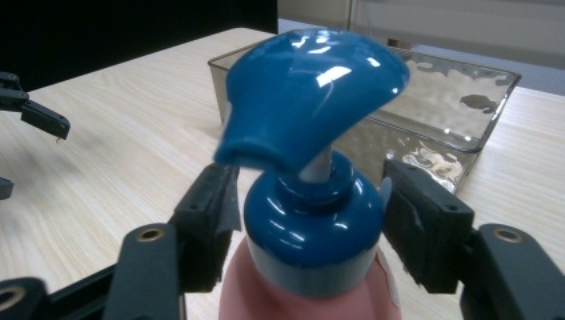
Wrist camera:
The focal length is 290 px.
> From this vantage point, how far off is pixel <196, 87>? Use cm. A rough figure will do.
44 centimetres
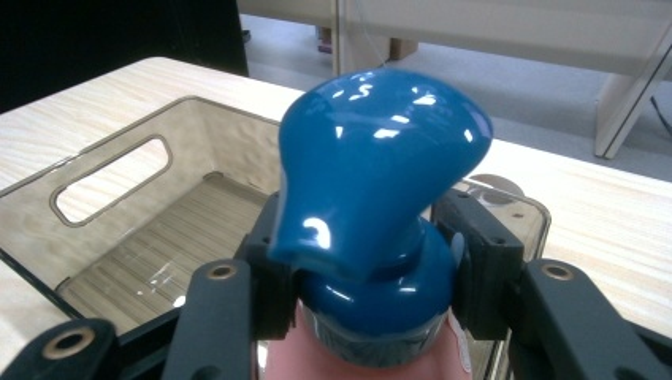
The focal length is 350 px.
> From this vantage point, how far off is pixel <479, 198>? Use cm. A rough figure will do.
19 centimetres
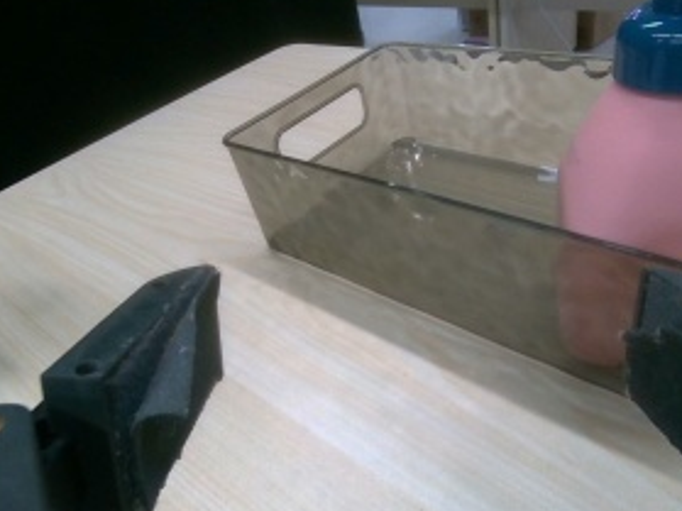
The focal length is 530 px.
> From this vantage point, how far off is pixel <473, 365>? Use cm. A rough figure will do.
24 centimetres
